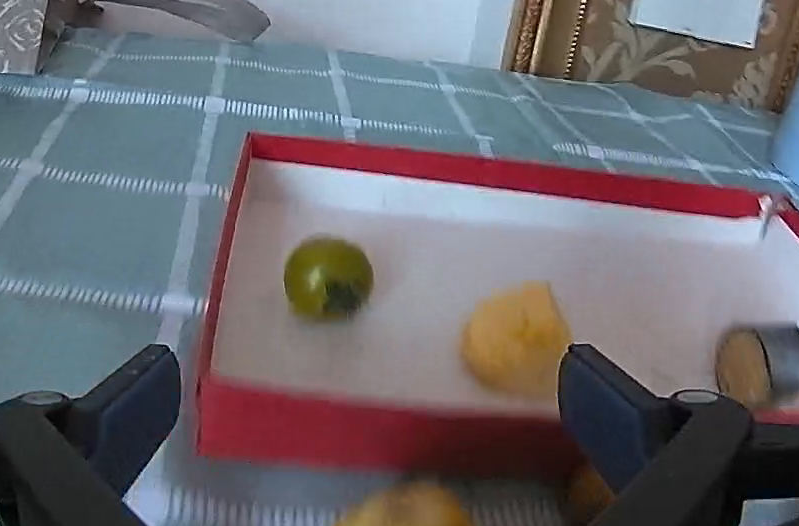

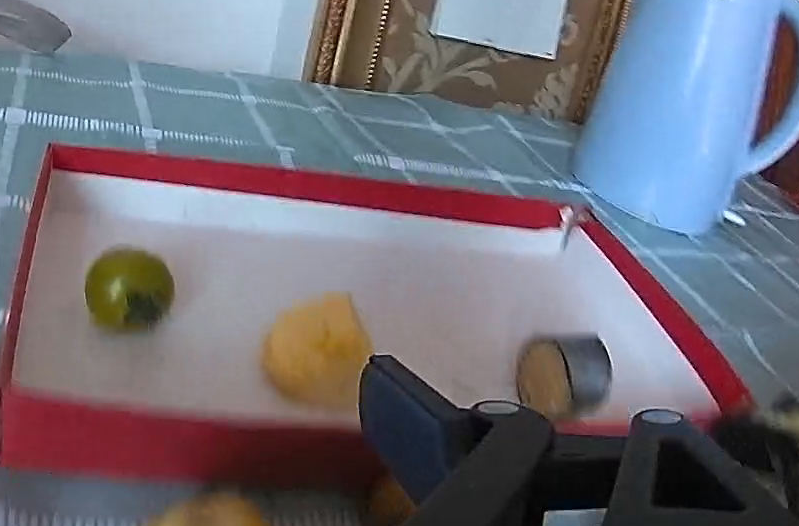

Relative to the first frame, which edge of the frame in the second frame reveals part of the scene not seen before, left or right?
Right.
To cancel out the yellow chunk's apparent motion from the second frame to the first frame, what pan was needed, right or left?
Right.
